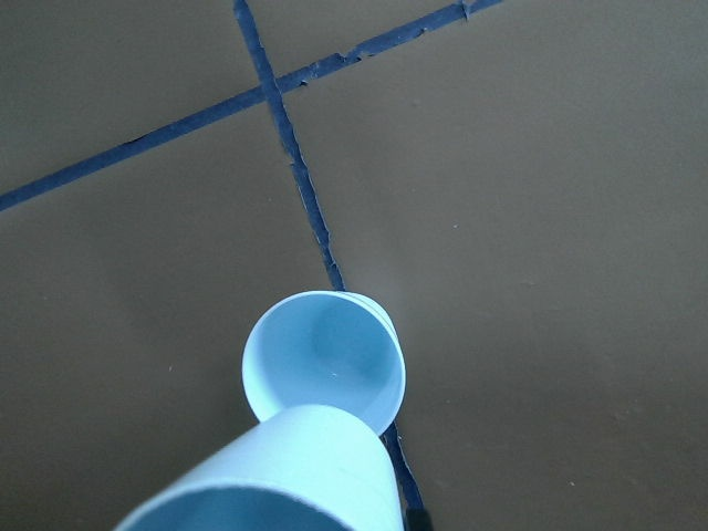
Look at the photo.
* **camera-to-pixel 383,31 distance:** 30.4 centimetres.
* **pixel 552,237 depth (from camera):** 29.8 centimetres.
* **distance from camera to pixel 145,384:** 33.8 centimetres.
